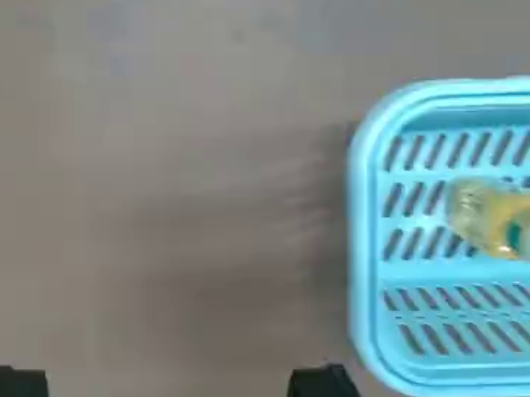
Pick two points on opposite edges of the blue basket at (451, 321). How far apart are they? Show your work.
Physical size ≈ 23.0 cm
Edge pixels: (508, 79), (512, 396)
Size in the image = √((512 − 508)² + (396 − 79)²) = 317 px
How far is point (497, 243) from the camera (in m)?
0.470
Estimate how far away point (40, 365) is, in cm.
62.3
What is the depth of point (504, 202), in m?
0.474
